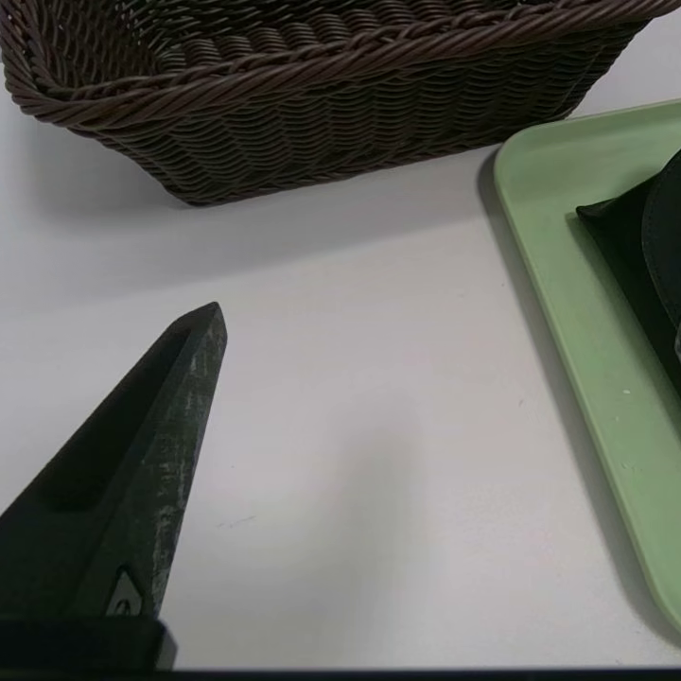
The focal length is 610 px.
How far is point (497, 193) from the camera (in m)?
0.329
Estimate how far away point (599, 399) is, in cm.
26.5
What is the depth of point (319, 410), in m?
0.272
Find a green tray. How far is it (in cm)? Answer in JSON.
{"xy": [573, 162], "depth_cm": 33.1}
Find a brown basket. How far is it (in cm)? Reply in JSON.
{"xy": [257, 96], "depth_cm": 24.0}
